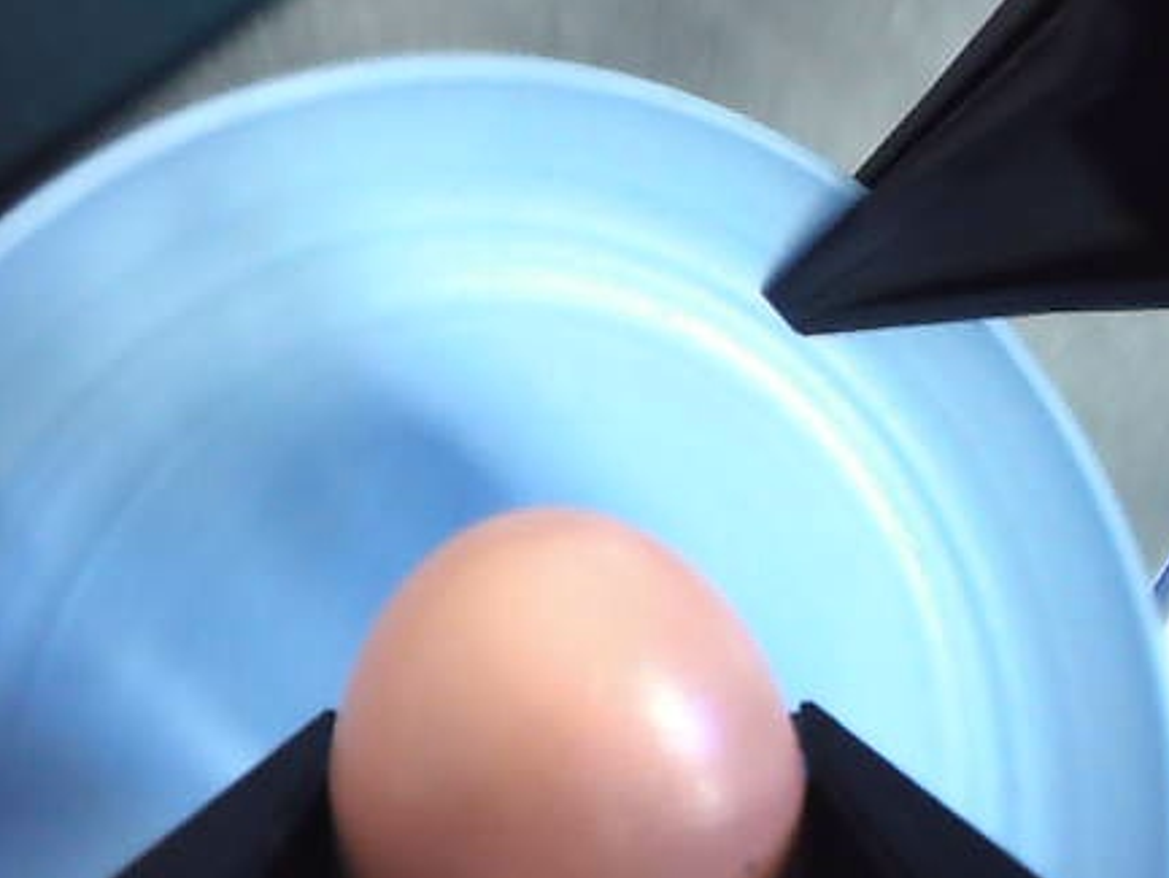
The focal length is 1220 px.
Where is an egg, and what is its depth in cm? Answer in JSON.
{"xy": [568, 771], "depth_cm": 9.2}
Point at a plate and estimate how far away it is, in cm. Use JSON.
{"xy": [365, 309], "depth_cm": 20.0}
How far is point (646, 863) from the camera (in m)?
0.091
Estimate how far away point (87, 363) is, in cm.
18.0
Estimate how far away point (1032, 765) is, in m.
0.215
